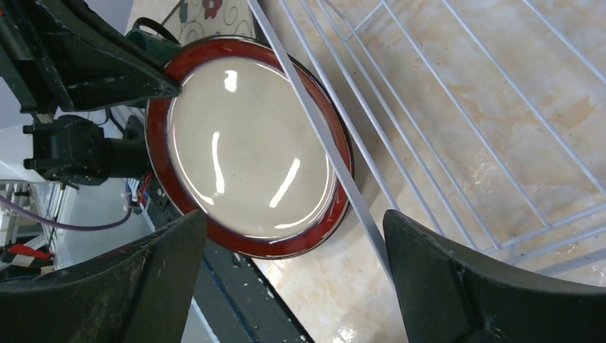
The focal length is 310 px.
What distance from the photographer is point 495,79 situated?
0.693 ft

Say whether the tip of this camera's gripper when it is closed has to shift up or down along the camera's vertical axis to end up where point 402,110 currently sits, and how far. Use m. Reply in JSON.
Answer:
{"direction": "up", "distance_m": 0.072}

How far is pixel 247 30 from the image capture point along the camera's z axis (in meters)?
0.350

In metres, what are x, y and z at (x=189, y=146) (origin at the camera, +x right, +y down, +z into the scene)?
(-0.110, -0.026, 0.296)

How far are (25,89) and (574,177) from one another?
14.08 inches

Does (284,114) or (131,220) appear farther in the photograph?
(131,220)

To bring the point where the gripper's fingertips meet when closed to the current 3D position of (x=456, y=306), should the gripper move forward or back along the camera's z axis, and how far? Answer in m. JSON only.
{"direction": "back", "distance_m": 0.069}

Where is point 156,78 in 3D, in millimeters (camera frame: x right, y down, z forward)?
(-121, -79, 254)

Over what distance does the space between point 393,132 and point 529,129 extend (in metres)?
0.093

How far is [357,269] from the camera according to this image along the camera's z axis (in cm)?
27.5

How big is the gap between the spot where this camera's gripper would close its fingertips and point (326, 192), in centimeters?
11.1

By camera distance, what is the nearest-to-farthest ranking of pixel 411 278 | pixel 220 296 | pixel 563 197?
1. pixel 411 278
2. pixel 563 197
3. pixel 220 296

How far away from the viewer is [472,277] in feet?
0.242

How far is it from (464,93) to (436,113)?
0.91 inches

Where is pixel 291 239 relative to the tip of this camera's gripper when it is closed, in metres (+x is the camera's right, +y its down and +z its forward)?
(-0.007, 0.040, 0.137)

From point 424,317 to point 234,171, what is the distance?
223 mm

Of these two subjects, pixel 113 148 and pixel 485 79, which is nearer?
pixel 485 79

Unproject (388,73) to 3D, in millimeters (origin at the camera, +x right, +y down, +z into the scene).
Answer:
(72, -84, 260)

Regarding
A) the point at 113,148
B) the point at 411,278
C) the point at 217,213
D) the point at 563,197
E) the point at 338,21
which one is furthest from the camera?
the point at 113,148

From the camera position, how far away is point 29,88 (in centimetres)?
20.7

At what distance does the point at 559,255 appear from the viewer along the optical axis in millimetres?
188

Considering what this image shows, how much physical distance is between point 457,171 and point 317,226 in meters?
0.119

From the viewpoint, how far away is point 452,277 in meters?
0.082

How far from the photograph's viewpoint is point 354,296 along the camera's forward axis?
27.6 centimetres

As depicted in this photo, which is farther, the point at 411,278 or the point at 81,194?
the point at 81,194

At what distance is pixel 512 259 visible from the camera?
0.203 metres

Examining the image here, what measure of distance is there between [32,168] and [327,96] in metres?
0.390
